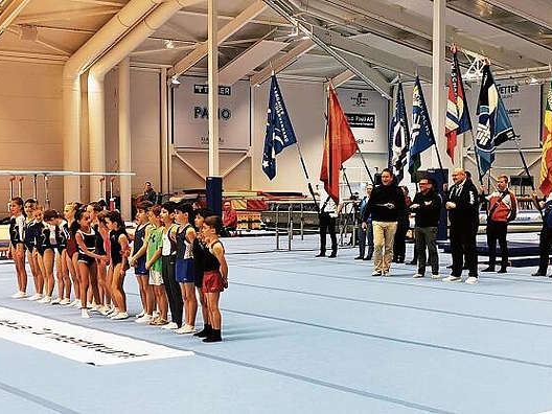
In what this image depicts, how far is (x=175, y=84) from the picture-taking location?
34757mm

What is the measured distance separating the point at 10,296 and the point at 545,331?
7222 millimetres

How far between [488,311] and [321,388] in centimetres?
477

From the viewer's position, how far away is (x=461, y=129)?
19.5 meters

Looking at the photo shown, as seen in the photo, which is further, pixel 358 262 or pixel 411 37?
pixel 411 37

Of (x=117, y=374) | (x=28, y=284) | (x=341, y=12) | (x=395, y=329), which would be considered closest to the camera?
(x=117, y=374)

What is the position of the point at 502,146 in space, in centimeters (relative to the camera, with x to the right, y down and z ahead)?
(908, -241, 3566)

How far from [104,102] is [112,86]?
142cm

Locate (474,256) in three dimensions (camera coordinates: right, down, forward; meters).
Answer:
(3.13, 0.78, 14.04)

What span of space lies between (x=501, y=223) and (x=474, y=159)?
2112cm

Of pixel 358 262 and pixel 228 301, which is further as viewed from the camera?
pixel 358 262

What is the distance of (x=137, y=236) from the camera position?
9.80 meters

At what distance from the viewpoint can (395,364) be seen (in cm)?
755

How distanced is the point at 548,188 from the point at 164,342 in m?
9.10

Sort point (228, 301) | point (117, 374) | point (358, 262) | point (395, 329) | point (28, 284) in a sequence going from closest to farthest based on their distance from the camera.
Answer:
point (117, 374), point (395, 329), point (228, 301), point (28, 284), point (358, 262)

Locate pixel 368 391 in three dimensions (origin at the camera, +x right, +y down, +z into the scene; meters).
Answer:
(0.68, 1.35, 6.52)

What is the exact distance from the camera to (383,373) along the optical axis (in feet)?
23.5

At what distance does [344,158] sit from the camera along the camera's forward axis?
1810 cm

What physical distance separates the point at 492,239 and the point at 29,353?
32.0 feet

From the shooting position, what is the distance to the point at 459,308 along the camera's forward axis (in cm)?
1104

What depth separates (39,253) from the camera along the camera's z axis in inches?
467

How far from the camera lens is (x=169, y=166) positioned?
34827mm

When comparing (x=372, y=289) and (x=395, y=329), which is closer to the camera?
(x=395, y=329)
